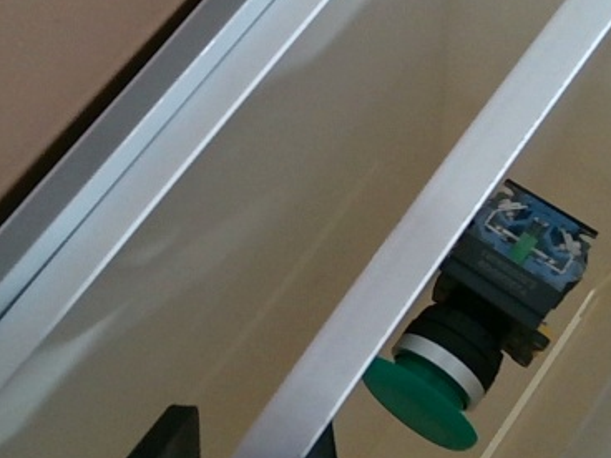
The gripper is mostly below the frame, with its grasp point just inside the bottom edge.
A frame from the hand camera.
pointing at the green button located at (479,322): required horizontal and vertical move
0.078 meters to the right; 0.013 meters up

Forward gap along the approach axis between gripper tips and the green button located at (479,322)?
0.062 meters

